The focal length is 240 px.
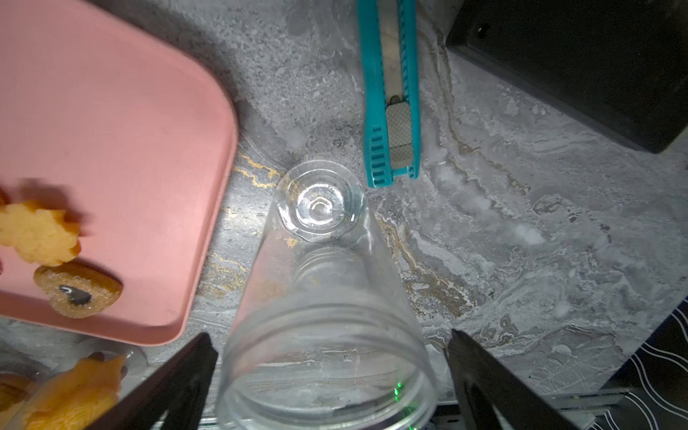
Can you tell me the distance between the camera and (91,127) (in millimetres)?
137

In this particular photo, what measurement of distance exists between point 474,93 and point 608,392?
0.428 metres

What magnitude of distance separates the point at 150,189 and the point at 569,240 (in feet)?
1.054

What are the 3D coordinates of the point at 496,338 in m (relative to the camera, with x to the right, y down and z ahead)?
(0.173, 0.127, 0.255)

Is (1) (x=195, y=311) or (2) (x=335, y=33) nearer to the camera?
(2) (x=335, y=33)

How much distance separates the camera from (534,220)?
7.46 inches

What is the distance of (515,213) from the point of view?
185 millimetres

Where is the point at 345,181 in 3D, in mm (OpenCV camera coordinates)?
(8, -19, 164)

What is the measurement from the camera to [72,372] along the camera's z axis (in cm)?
19.3

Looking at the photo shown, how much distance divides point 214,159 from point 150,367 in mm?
226

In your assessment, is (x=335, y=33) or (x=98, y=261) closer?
(x=335, y=33)

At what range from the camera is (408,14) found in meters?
0.119

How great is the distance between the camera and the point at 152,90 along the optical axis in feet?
0.427

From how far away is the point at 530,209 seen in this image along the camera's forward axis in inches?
7.26

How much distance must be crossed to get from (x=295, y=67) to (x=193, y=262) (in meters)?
0.148

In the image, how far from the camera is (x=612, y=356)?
0.285 m

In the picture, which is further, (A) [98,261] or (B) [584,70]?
(A) [98,261]

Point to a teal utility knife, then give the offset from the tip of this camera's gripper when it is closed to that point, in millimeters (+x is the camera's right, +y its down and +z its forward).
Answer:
(391, 93), offset (31, -111, 38)
